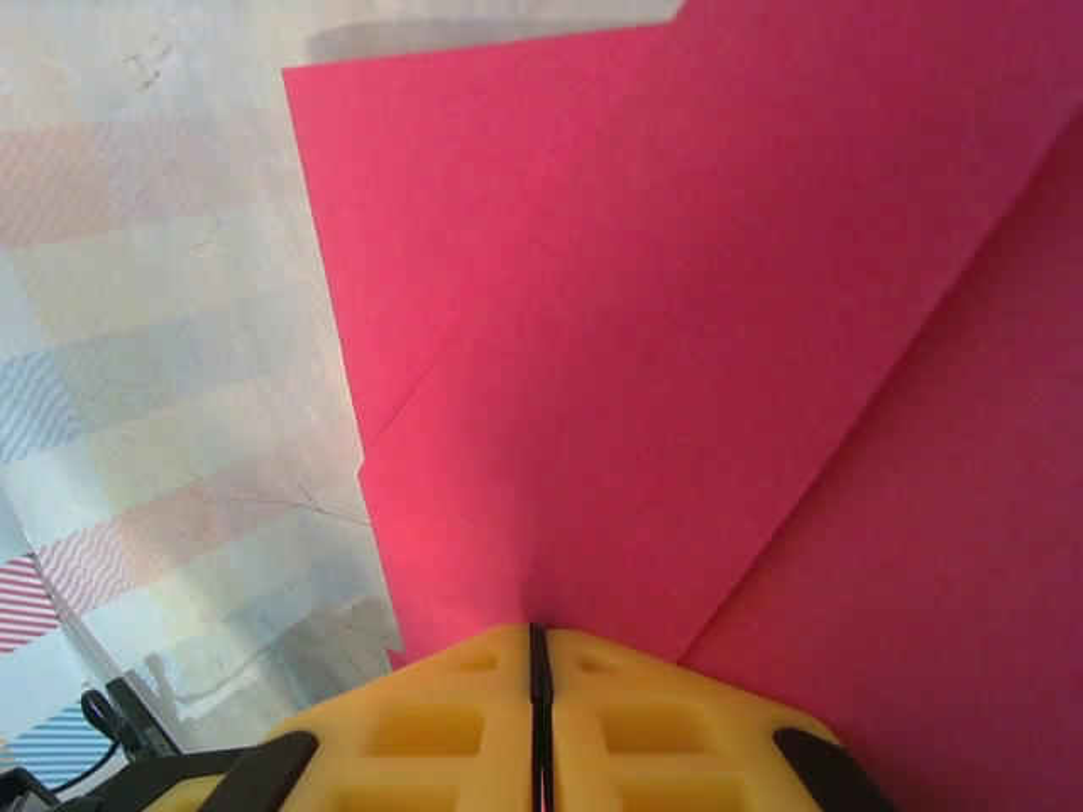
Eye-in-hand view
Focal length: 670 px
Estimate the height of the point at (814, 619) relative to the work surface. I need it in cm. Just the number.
0.0
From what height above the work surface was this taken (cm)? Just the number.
5.2
